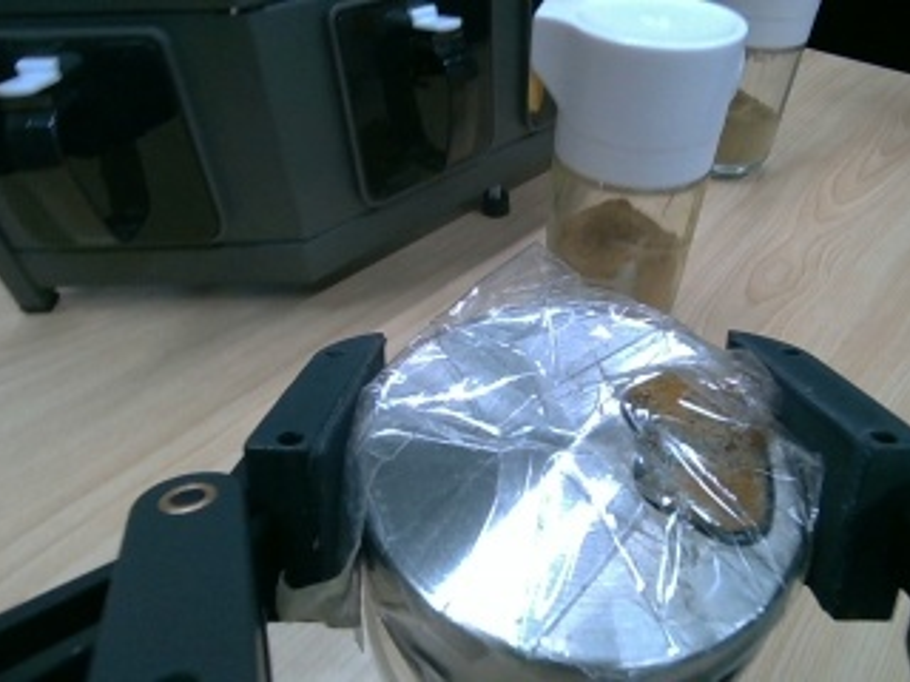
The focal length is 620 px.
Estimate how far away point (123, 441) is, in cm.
23.6
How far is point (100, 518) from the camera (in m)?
0.212
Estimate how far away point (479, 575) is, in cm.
6.9
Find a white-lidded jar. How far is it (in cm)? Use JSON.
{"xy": [737, 152], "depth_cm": 38.8}
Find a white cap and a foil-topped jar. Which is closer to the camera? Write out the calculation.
White cap: at (638, 61), depth ≈ 19.7 cm
Foil-topped jar: at (558, 572), depth ≈ 6.9 cm
Compare the depths: 6.9 < 19.7
Closer to the camera: foil-topped jar
